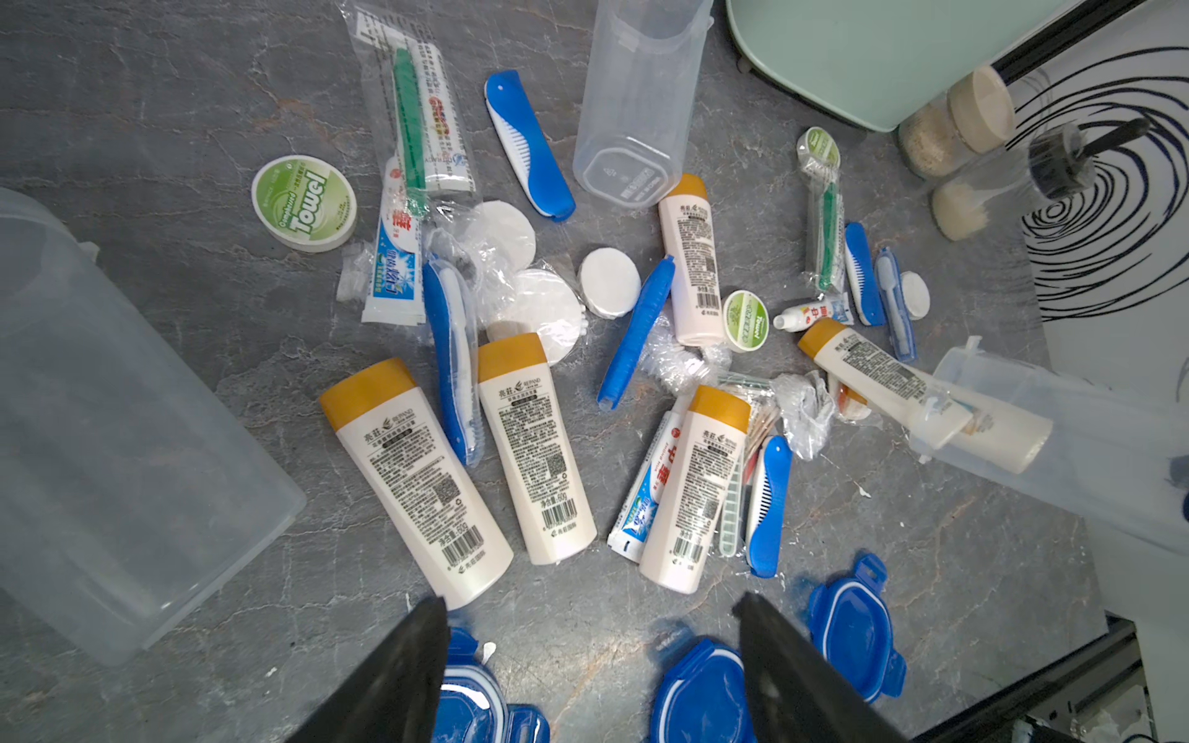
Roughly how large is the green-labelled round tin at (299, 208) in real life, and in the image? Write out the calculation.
Physical size ~ 4.7 cm
Opposite edges: (272, 235), (338, 170)
Apparent size = sqrt((338 - 272)**2 + (235 - 170)**2) = 93 px
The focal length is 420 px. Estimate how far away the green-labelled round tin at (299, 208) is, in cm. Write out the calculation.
Depth = focal length * physical size / apparent size = 420 * 4.7 / 93 = 21.2 cm
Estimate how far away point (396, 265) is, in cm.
21.4
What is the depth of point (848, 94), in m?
0.390
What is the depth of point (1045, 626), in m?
0.446
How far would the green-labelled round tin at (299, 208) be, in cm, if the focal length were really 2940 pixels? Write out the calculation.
Depth = focal length * physical size / apparent size = 2940 * 4.7 / 93 = 148.6 cm
